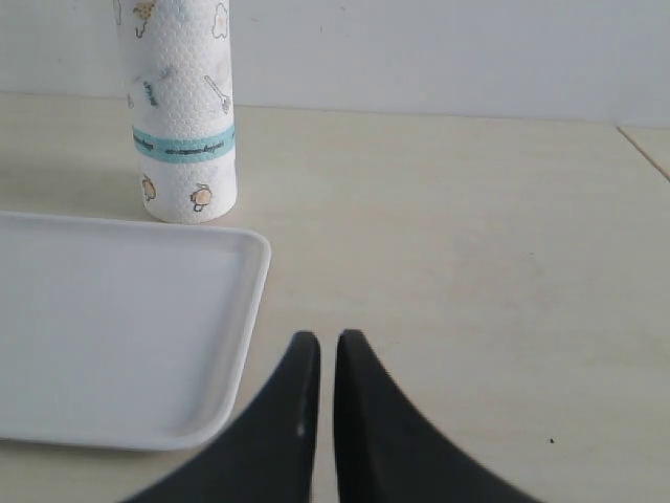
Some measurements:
<question>Which side, left or right, should the arm veer to deliberately nudge the printed paper towel roll?
a: right
b: left</question>
<answer>b: left</answer>
<question>Which way, right or left, should the white tray at column 129, row 316 be pushed, as seen from the camera, to bring it to the middle of the picture?
a: left
b: right</question>
<answer>b: right</answer>
